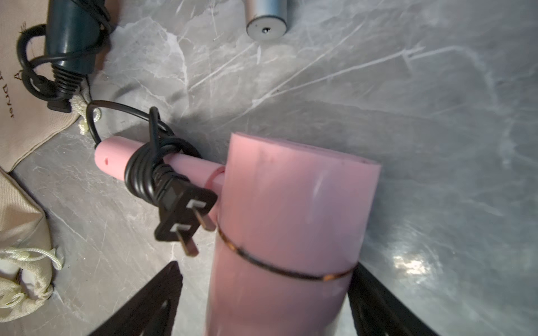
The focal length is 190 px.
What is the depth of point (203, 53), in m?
0.15
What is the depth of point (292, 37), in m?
0.12
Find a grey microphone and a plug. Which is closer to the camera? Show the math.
Grey microphone: pixel (266, 13), depth ≈ 10.4 cm
Plug: pixel (185, 202), depth ≈ 8.2 cm
Compare the depths: 8.2 < 10.4
Closer to the camera: plug
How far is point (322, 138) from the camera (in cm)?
12.0
